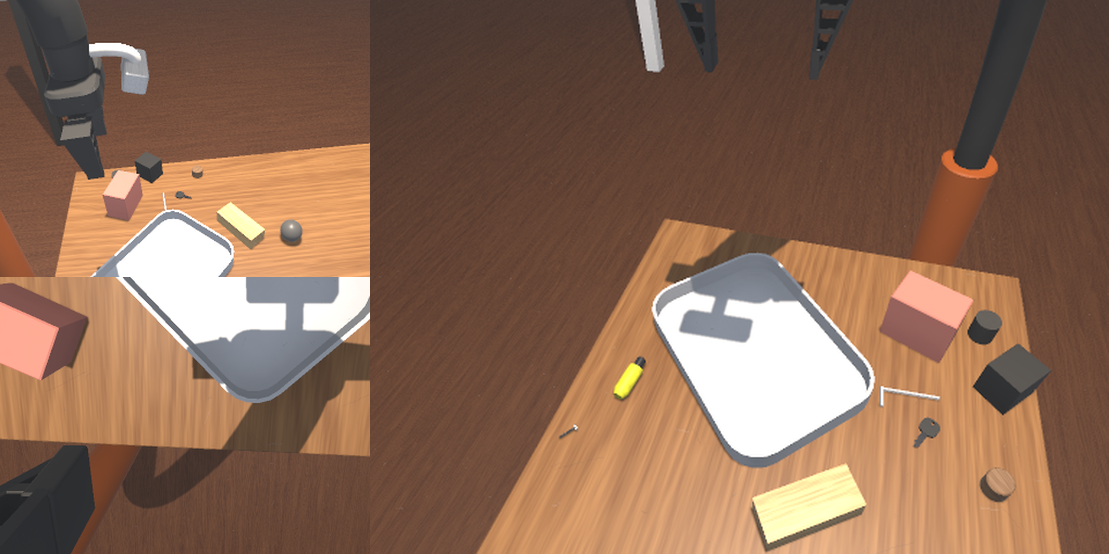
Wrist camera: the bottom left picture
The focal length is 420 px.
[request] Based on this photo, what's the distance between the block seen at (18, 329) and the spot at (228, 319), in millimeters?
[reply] 185 mm.
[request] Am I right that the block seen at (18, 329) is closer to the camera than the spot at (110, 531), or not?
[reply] Yep.
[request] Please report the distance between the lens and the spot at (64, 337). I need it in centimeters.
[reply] 39.2 cm.
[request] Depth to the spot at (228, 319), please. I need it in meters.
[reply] 0.409 m.
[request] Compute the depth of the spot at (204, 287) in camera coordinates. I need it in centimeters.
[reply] 40.1 cm.
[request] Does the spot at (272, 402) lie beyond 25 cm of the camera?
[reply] Yep.
